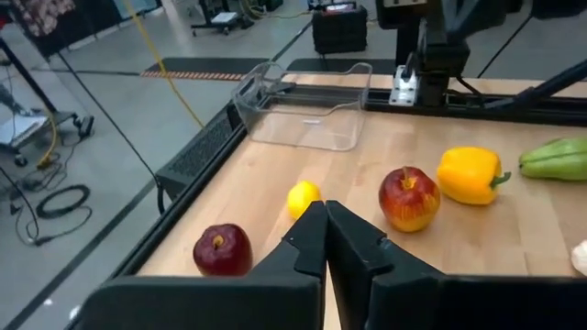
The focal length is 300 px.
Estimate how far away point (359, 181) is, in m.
0.501
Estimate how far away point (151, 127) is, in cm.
248.4
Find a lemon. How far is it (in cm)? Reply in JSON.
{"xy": [304, 192], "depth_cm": 43.6}
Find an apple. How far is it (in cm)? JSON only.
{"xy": [223, 250], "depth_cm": 34.0}
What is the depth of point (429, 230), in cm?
41.2
